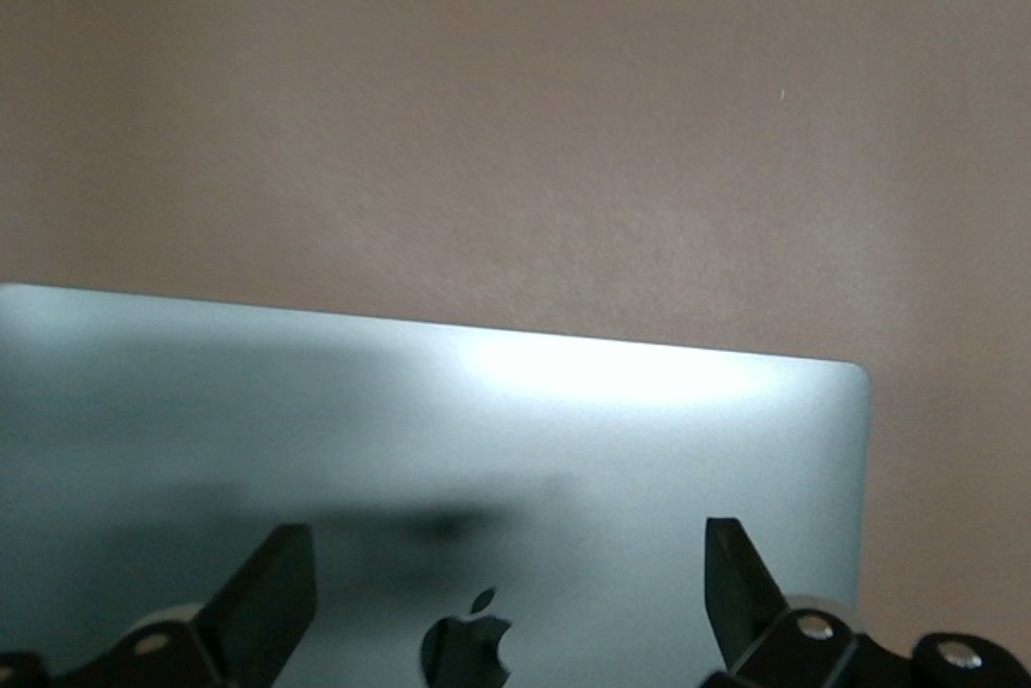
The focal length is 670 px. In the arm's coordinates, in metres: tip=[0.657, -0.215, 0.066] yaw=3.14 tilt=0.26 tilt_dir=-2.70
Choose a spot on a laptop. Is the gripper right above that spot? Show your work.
Laptop: pixel (542, 469)
Going straight down, the gripper lands at: (479, 469)
Offset right in the picture ≈ 0.023 m
Offset up in the picture ≈ -0.002 m
Picture right, in the arm's axes = (cos(yaw), sin(yaw)) = (cos(3.14), sin(3.14)) = (-1.000, 0.002)
Picture up, in the arm's axes = (-sin(yaw), cos(yaw)) = (-0.002, -1.000)
Move = offset right × picture right + offset up × picture up = 0.023 × (-1.000, 0.002) + (-0.002) × (-0.002, -1.000) = (-0.023, 0.002) m
New position = tip + move = (0.657, -0.215) + (-0.023, 0.002) = (0.634, -0.213) m
Distance to move = √((-0.023)² + 0.002²) = 0.023 m
Lined up (within 0.02 m)? 0.023 ≥ 0.02, so no
